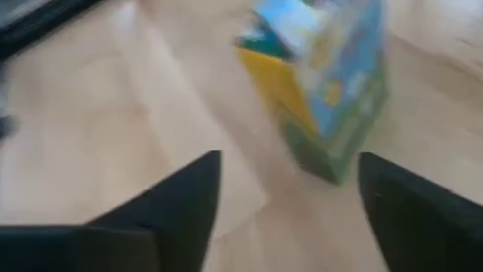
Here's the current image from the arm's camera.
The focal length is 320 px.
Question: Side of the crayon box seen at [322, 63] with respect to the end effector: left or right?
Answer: right

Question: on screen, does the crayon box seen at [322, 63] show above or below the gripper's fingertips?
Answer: above

